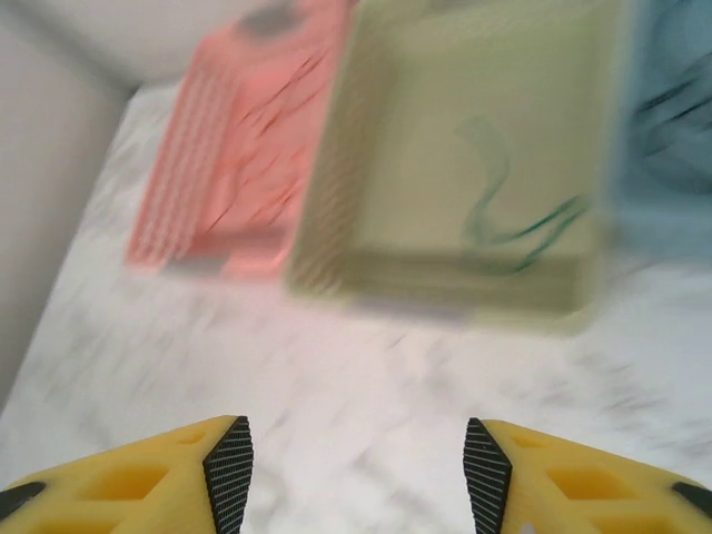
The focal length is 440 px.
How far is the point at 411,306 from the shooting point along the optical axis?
0.363 meters

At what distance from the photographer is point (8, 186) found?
63.8cm

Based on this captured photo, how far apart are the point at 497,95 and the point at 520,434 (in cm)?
37.1

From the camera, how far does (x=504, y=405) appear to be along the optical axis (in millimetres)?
306

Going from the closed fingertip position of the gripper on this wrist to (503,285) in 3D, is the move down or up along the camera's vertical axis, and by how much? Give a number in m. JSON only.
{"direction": "up", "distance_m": 0.024}

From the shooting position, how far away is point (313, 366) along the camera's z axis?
1.278 ft

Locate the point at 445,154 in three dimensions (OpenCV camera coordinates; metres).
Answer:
(0.080, -0.105, 0.394)

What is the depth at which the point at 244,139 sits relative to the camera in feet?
1.756

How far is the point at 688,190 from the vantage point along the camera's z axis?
11.52 inches

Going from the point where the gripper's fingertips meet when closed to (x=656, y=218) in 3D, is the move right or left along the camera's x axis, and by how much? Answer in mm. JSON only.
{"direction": "right", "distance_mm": 163}

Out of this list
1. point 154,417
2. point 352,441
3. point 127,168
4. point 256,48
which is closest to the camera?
point 352,441

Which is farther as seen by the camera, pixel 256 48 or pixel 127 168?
pixel 127 168

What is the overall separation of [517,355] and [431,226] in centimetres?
12.8

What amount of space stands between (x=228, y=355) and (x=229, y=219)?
0.156 meters

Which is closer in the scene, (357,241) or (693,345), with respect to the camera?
(693,345)

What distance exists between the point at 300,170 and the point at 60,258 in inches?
18.98

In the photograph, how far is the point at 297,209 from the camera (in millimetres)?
344

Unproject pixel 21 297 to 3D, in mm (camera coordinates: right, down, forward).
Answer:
(-504, 41, 655)

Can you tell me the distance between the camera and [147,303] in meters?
0.527

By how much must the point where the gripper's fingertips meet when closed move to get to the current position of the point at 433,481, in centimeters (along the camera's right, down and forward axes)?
(5.5, 11.5, 21.8)

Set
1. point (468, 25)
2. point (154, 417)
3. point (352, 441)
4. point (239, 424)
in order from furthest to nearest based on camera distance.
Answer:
point (154, 417) > point (468, 25) > point (352, 441) > point (239, 424)

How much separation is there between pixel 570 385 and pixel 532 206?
13.6cm

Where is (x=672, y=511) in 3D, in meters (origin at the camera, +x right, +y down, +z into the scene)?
(0.042, 0.032, 0.058)

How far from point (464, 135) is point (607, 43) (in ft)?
0.442

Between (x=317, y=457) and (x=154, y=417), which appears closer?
(x=317, y=457)

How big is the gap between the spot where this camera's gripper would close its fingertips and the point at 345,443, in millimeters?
278

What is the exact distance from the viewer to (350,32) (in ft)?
1.285
